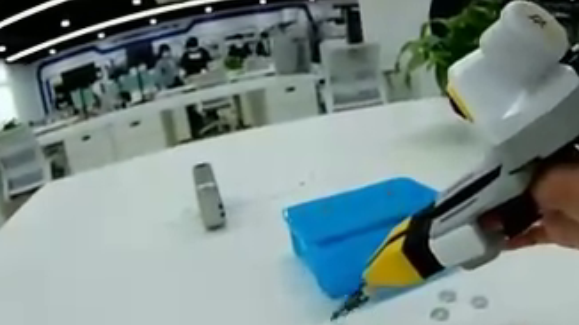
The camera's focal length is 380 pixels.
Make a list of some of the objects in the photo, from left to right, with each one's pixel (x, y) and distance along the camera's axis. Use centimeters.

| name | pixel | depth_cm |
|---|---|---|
| white cabinet | [91, 150] | 246.1 |
| white cabinet | [144, 132] | 255.8 |
| white cabinet | [295, 98] | 278.3 |
| blue plastic bin | [336, 237] | 44.1 |

